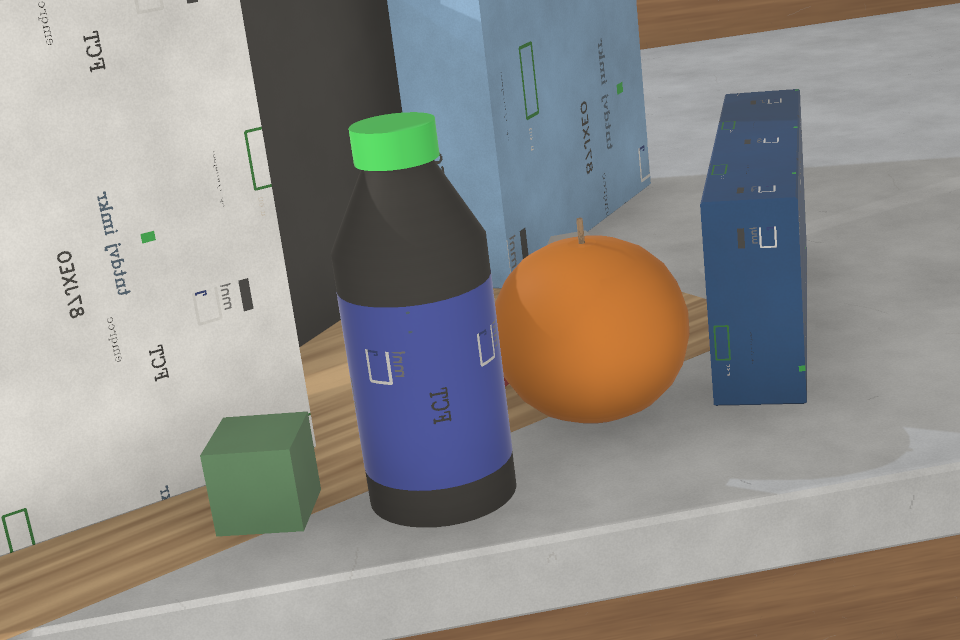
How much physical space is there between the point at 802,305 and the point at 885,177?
0.330 meters

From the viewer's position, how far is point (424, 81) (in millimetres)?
747

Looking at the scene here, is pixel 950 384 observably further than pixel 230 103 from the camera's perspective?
Yes

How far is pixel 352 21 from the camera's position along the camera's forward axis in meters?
0.747

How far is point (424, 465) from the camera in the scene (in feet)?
1.722

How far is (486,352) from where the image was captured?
52.3 centimetres

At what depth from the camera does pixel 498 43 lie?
0.737 metres

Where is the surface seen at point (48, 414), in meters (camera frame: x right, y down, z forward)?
(-0.160, 0.035, 0.548)

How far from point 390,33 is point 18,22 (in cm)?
29.7

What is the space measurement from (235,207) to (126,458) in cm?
10.5

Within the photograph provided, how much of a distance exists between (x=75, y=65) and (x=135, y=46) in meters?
0.023

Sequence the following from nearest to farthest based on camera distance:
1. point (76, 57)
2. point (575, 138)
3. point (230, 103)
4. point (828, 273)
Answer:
point (76, 57) → point (230, 103) → point (828, 273) → point (575, 138)

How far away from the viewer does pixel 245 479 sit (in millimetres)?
537

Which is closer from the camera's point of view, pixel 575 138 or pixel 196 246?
pixel 196 246

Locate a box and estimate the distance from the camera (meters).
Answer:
(757, 251), 0.576 meters

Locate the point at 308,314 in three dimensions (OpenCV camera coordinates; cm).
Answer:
(-8.5, -0.3, 72.9)

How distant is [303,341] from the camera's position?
28.63 inches

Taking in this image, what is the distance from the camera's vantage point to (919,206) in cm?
82.0

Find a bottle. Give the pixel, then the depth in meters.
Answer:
(420, 333), 0.508 meters
